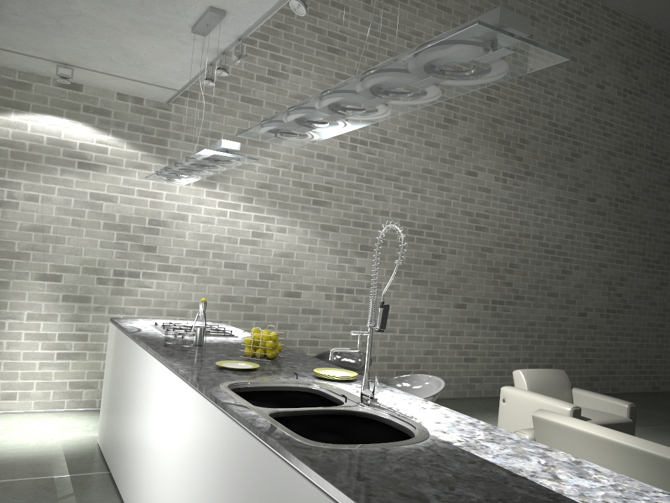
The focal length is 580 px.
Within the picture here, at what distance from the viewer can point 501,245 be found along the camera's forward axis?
7.94 meters

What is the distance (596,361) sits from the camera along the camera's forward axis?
8.96 metres

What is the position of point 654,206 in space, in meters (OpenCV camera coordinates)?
(5.30, -0.74, 9.63)

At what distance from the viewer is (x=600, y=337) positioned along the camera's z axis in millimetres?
9002

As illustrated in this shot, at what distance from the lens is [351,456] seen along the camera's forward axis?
5.41 feet

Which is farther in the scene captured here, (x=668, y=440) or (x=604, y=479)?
(x=668, y=440)

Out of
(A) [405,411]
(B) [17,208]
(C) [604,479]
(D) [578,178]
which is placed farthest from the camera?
(D) [578,178]

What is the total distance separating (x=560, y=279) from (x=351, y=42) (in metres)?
4.58

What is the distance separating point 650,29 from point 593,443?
8.47m

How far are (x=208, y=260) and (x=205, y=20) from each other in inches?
112

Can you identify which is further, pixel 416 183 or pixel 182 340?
pixel 416 183

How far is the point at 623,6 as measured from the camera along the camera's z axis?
29.4 feet

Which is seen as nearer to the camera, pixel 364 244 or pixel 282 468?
pixel 282 468

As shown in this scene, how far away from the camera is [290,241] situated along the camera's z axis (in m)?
6.39

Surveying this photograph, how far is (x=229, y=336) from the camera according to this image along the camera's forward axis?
13.1ft

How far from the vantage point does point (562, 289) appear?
28.1 ft

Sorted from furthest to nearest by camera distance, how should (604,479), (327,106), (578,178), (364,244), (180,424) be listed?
(578,178), (364,244), (180,424), (327,106), (604,479)

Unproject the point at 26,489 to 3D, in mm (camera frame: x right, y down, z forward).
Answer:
(-1885, 1453, 3545)

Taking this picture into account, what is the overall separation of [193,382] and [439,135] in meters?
5.65

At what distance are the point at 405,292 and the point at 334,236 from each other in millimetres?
1225

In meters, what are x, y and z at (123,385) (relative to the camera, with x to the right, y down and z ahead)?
(-1.38, 0.87, 3.79)

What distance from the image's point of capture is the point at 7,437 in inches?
176

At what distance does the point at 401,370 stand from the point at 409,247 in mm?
1519
